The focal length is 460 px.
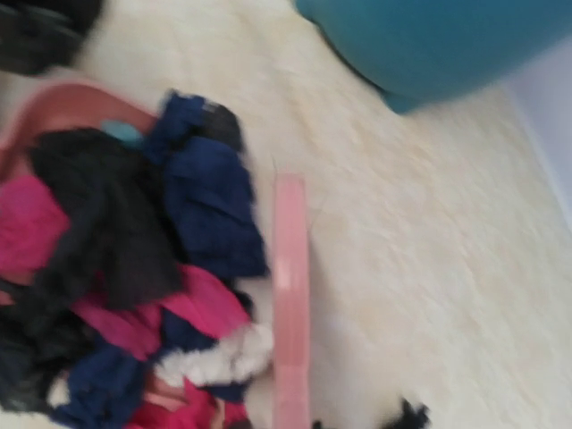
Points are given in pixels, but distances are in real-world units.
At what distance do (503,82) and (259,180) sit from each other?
417 millimetres

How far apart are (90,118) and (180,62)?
3.19 inches

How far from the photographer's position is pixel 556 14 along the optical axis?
0.248 m

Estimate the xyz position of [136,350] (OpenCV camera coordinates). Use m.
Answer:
(-0.062, 0.058, 0.186)

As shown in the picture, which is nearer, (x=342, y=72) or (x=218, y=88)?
(x=218, y=88)

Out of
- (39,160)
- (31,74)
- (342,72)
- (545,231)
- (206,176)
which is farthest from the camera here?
(545,231)

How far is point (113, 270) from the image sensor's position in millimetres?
174

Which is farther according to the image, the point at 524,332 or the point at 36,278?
the point at 524,332

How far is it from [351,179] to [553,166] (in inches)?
13.29

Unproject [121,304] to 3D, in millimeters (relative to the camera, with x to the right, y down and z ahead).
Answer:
(-64, 36, 177)

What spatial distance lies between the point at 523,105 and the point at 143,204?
51.1 cm

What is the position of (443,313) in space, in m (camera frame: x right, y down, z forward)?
(0.120, 0.073, 0.324)

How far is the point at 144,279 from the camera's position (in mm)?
175

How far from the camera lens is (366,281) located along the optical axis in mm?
298

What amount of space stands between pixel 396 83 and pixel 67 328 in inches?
11.16

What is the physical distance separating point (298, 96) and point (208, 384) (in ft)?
0.692

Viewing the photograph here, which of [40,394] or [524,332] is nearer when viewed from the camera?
[40,394]

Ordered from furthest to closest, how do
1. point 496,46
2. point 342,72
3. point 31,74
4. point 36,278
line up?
point 342,72, point 496,46, point 36,278, point 31,74

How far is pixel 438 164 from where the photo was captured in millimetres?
382

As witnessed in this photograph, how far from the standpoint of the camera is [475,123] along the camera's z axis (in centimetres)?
44.0

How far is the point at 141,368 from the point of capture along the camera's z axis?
192 millimetres

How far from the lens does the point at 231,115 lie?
0.798 feet

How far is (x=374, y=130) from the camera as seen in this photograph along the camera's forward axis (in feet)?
1.166
